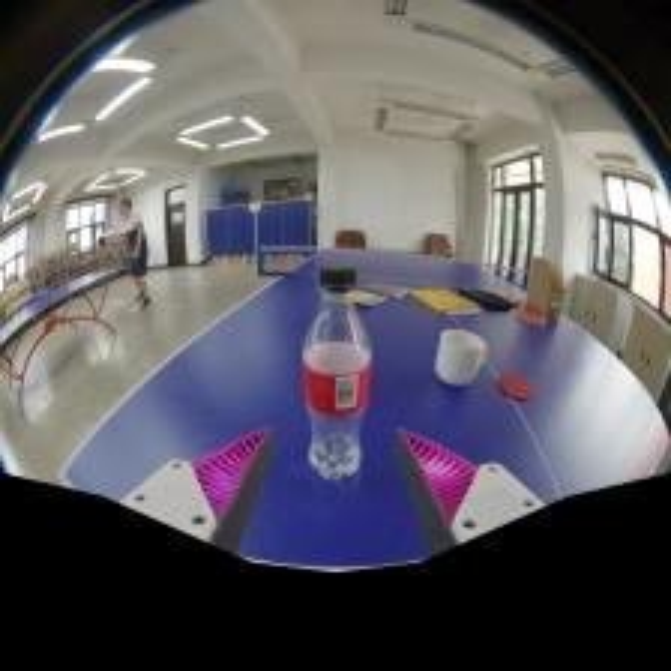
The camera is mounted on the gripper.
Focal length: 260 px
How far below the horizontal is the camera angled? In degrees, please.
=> 24
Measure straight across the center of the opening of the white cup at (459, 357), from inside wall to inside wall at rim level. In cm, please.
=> 8
